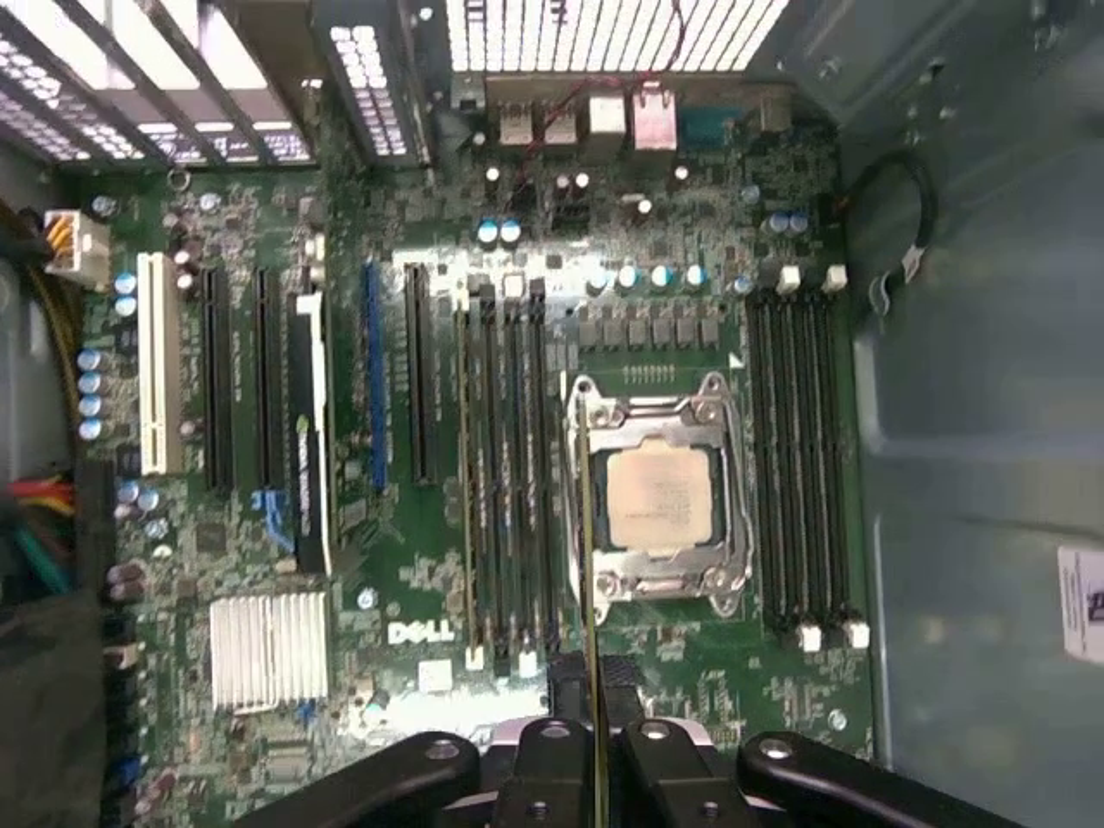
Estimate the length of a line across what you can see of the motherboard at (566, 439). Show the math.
Actual size ≈ 30.5 cm
Edges: (115, 484), (852, 412)
Apparent size = sqrt((852 - 115)^2 + (484 - 412)^2) = 741 px
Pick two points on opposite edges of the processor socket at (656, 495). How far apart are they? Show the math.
Actual size ≈ 8.3 cm
Edges: (651, 397), (662, 597)
Apparent size = sqrt((662 - 651)^2 + (597 - 397)^2) = 200 px
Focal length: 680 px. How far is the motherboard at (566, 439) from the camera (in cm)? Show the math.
Depth = focal length * actual size / apparent size = 680 * 30.5 / 741 = 28.0 cm
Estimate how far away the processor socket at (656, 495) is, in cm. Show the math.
Depth = focal length * actual size / apparent size = 680 * 8.3 / 200 = 28.2 cm
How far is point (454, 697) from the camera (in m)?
0.28
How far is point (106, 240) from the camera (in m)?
0.27
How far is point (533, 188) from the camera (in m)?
0.29
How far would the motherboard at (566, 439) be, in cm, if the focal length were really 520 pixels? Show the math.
Depth = focal length * actual size / apparent size = 520 * 30.5 / 741 = 21.4 cm
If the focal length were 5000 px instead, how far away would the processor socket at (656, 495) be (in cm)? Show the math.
Depth = focal length * actual size / apparent size = 5000 * 8.3 / 200 = 207.5 cm
